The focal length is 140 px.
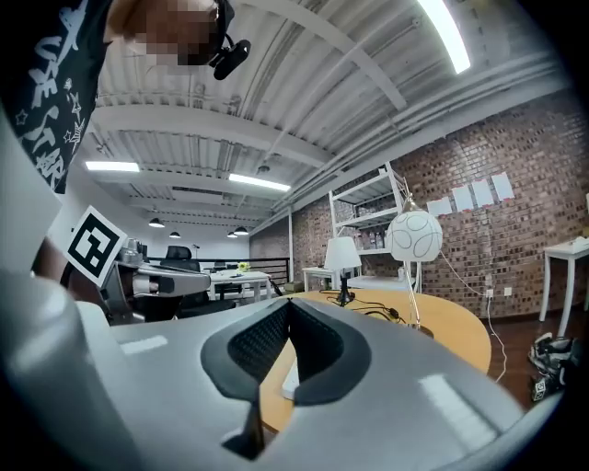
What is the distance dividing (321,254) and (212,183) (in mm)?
2698

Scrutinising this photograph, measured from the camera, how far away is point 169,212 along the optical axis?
144.21 inches

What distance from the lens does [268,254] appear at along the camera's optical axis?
15.331 feet

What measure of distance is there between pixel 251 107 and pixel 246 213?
320.9 cm

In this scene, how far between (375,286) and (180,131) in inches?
110.51

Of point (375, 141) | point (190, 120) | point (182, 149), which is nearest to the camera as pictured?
point (190, 120)

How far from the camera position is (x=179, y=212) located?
379.8 centimetres

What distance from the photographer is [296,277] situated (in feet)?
10.775

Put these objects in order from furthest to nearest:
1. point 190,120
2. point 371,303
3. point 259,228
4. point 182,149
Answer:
point 259,228, point 182,149, point 190,120, point 371,303

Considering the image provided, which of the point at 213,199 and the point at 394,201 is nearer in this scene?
the point at 394,201

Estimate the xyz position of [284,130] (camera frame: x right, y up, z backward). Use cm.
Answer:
(-11.6, 119.4, -141.0)

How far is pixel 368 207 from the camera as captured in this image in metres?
1.932

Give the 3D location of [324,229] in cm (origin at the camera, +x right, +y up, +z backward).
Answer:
(58.4, 4.7, -269.1)

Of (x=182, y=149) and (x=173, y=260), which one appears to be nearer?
(x=173, y=260)

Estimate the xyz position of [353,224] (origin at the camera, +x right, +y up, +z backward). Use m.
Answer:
(0.785, 0.093, -1.757)

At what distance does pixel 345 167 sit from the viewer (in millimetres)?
2268

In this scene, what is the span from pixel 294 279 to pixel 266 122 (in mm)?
3244

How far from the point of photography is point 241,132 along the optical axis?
139.9 cm

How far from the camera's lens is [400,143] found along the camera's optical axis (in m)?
1.433

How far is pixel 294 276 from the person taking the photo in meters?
3.345

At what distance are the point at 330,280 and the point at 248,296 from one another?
5.423ft

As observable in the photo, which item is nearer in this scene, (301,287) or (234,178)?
(234,178)

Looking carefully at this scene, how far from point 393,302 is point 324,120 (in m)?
2.118
